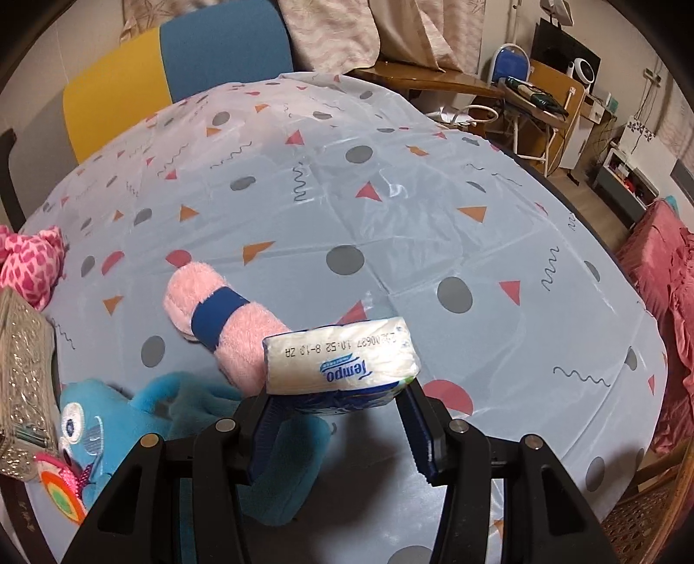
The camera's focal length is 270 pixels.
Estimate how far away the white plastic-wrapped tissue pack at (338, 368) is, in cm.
9.9
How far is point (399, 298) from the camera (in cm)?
19.6
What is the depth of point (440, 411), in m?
0.085
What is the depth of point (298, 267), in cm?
21.3
